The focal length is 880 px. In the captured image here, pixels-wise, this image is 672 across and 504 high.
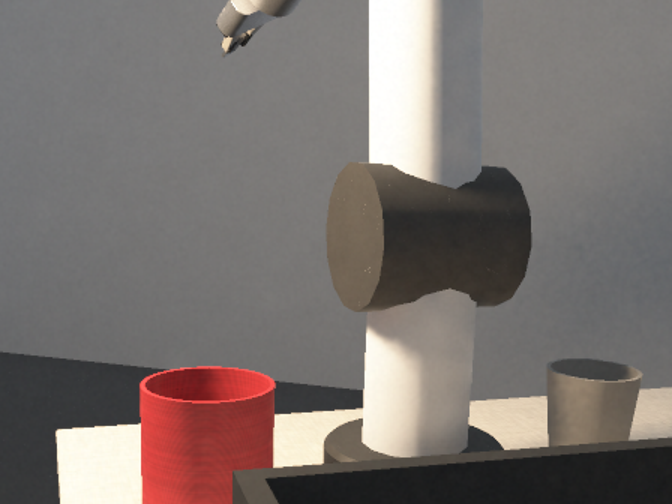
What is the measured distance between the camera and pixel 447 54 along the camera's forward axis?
1.962ft

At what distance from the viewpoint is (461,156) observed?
604mm

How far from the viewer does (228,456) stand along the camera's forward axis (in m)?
0.555

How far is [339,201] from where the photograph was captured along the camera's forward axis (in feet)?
2.096

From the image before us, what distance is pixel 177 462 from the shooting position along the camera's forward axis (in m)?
0.554

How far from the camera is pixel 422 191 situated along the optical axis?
590 mm

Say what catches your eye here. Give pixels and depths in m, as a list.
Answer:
- mug (201, 446): 0.550 m
